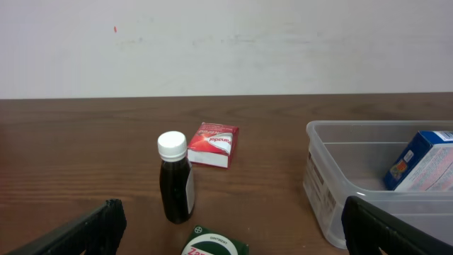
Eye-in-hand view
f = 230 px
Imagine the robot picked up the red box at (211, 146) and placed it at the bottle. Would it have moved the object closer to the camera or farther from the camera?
closer

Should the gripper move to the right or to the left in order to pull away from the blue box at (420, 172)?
left

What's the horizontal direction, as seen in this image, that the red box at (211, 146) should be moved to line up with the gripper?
right

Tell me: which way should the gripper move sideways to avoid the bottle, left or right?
right

